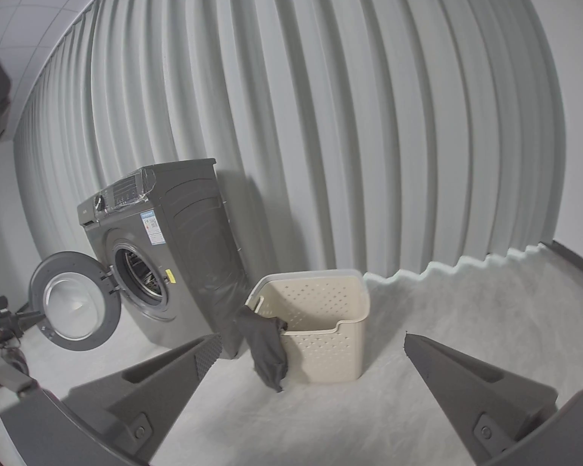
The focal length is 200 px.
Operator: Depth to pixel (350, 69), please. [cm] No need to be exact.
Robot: Approximately 73 cm.
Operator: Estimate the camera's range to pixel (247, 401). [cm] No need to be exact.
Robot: Its depth is about 59 cm.
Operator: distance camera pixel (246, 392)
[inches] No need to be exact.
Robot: Its depth is about 25 in.
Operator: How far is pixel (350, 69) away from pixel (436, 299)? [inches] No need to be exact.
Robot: Close to 48 in.
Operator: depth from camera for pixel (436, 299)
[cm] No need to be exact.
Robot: I'd say 82 cm.
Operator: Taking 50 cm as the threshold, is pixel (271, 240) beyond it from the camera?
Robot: Yes
